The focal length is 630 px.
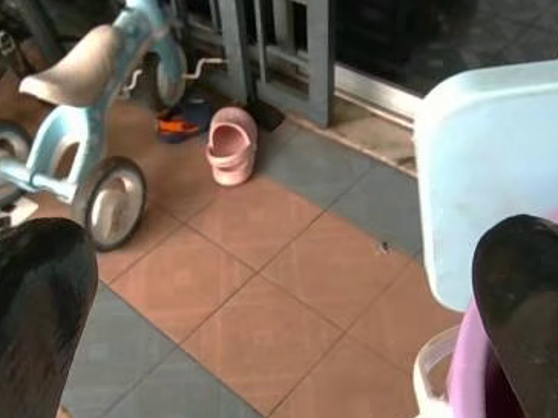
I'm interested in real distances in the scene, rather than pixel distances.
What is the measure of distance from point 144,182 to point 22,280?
3.597ft

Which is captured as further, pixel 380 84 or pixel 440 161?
pixel 380 84

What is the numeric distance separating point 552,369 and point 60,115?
3.817ft

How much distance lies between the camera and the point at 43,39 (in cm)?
124.2

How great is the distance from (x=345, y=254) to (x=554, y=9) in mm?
534

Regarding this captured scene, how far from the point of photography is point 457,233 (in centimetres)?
40.5

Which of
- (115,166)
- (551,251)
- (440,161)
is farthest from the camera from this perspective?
(115,166)

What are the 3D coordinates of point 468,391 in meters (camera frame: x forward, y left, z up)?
(0.284, -0.086, -0.083)

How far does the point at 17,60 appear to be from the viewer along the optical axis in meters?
1.338

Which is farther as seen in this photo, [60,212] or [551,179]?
[60,212]

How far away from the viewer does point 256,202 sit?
3.913 feet

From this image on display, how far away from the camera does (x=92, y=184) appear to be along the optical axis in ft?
3.435

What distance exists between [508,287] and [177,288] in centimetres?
101.7

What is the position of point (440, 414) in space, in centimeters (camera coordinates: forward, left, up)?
(28.9, -7.5, -9.5)

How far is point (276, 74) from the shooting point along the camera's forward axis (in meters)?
1.344

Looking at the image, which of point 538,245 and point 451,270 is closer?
point 538,245

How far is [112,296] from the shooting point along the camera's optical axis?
3.532 ft

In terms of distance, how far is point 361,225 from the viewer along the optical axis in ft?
3.735

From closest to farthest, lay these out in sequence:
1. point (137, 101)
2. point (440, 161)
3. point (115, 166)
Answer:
point (440, 161)
point (115, 166)
point (137, 101)

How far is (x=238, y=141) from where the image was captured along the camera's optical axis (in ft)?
4.066

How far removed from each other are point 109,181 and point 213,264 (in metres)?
0.234

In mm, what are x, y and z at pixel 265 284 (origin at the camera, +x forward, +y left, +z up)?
(1071, 23, -130)

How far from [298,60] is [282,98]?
104 millimetres
